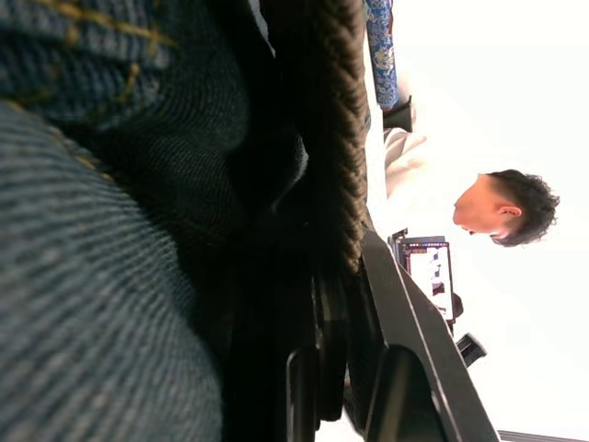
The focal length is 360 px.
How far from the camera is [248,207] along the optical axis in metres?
0.09

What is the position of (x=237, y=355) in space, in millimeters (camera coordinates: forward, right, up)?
(60, -9, -23)

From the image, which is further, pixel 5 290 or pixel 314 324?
pixel 314 324

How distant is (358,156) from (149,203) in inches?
1.43

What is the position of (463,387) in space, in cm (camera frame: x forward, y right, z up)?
(5.4, 2.6, -2.5)

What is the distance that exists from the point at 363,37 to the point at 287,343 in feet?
0.16

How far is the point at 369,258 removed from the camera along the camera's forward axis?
67 mm

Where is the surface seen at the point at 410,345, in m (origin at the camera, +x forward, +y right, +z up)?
(0.055, 0.018, -0.019)

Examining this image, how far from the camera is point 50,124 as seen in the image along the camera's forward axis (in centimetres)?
4.7

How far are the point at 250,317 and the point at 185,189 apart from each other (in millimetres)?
27

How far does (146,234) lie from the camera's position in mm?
57

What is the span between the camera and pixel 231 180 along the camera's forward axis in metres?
0.08

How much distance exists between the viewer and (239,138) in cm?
7.0

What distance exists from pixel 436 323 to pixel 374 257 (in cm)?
1.6

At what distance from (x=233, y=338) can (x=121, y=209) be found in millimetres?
29

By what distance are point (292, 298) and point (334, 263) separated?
12 millimetres

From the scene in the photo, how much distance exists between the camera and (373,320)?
0.06 metres

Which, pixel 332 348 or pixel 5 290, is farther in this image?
pixel 332 348

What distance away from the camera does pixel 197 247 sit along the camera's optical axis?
0.07 metres

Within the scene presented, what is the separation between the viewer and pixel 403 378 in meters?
0.06
